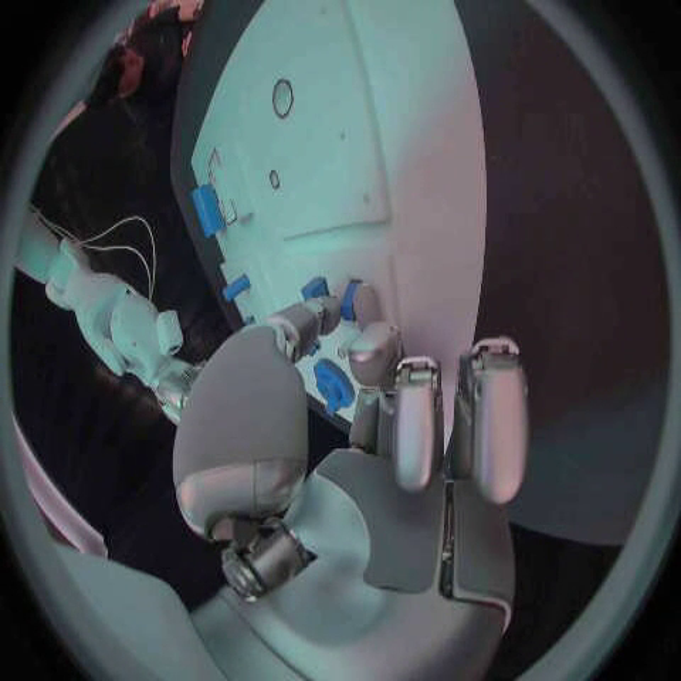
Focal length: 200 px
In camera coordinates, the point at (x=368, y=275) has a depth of 12.3 cm.
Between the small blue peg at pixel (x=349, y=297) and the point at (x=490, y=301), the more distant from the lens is the small blue peg at pixel (x=349, y=297).
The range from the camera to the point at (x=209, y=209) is 21.0 cm.
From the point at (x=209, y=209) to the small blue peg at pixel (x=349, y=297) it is 24.5 cm.
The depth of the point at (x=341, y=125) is 7.9 cm.
